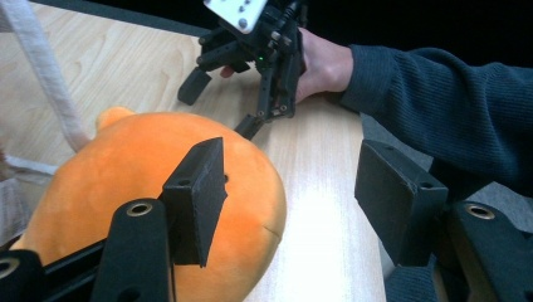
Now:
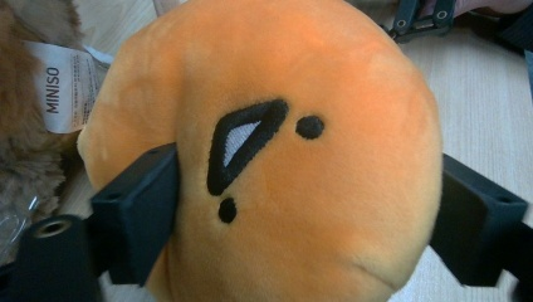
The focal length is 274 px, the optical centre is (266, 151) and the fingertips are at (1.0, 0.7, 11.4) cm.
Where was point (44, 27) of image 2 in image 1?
out of view
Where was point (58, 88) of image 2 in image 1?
out of view
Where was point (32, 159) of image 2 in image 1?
out of view
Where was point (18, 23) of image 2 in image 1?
out of view
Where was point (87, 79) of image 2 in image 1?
[13, 200]
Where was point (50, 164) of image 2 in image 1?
out of view
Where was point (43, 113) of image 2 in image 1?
out of view
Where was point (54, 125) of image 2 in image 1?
out of view
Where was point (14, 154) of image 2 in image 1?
out of view
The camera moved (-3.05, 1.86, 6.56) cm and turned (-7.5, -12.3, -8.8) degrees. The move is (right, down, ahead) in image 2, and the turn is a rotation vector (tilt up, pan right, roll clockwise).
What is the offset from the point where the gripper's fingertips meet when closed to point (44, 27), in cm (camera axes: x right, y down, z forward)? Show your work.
Match in image 1: out of view, so can't triangulate
Depth ≈ 10.5 cm
Right of the camera = (x − centre x) × depth / focal length = (44 − 266) × 10.5 / 274 = -8.5 cm
Down from the camera = (y − centre y) × depth / focal length = (27 − 151) × 10.5 / 274 = -4.8 cm
From the fingertips = (right, down, depth) − fingertips = (-8.5, -4.8, 10.5) − (1.0, 0.7, 11.4) = (-9.5, -5.5, -0.9) cm
Between the fingers? no
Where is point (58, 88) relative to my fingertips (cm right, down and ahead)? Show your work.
Match in image 1: out of view, so can't triangulate
Depth ≈ 11.3 cm
Right of the camera = (x − centre x) × depth / focal length = (58 − 266) × 11.3 / 274 = -8.6 cm
Down from the camera = (y − centre y) × depth / focal length = (88 − 151) × 11.3 / 274 = -2.6 cm
From the fingertips = (right, down, depth) − fingertips = (-8.6, -2.6, 11.3) − (1.0, 0.7, 11.4) = (-9.6, -3.3, -0.1) cm
Between the fingers? no
